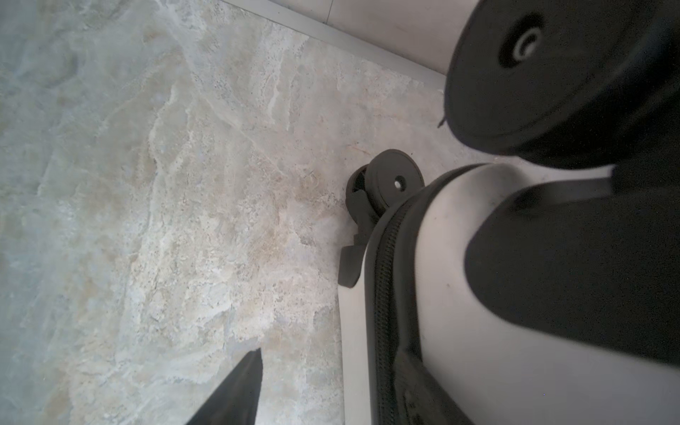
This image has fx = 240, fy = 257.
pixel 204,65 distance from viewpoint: 20.6 centimetres
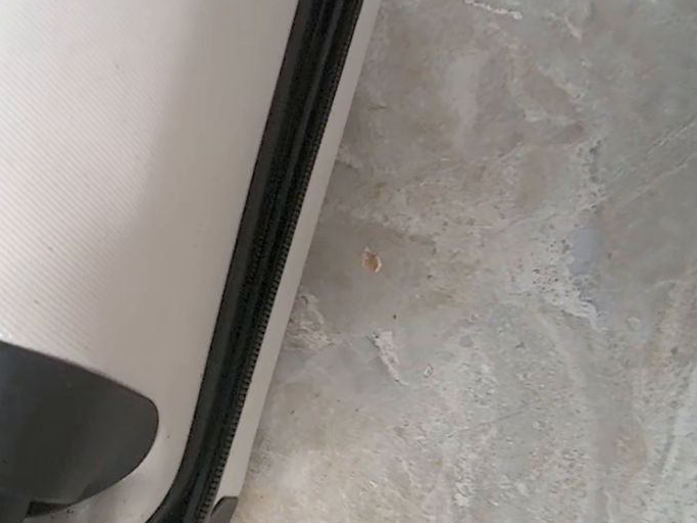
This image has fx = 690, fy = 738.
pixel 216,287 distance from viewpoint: 18.1 centimetres
